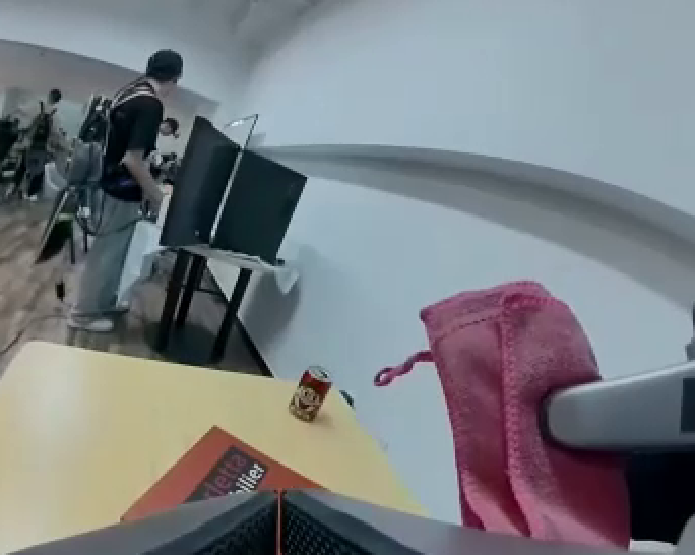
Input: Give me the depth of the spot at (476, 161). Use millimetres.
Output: approx. 1107 millimetres
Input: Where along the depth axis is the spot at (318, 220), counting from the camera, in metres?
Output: approx. 1.934 metres
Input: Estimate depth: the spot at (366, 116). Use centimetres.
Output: approx. 161.2 centimetres
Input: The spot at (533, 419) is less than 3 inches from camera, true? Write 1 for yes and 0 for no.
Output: 0
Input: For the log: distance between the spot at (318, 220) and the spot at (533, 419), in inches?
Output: approx. 74.1 inches
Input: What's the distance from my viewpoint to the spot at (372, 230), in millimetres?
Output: approx. 1539 millimetres
